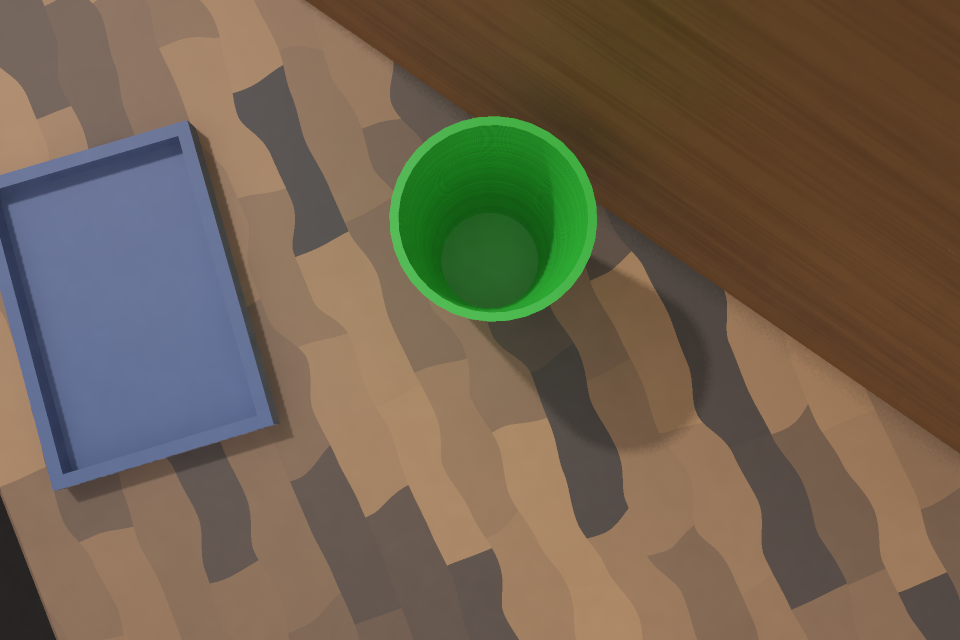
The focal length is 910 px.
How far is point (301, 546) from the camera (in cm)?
39.7
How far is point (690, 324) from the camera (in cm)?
40.5
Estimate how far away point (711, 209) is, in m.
0.322
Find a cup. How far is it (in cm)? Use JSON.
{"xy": [493, 218], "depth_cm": 40.4}
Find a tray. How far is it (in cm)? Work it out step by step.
Location: (127, 307)
Endpoints: (79, 152), (166, 457)
Size in pixels = √((166 − 79)² + (457 − 152)²) = 317 px
Physical size ≈ 13.9 cm
Distance = focal length × physical size ÷ size in pixels = 910 × 13.9 ÷ 317 = 39.9 cm
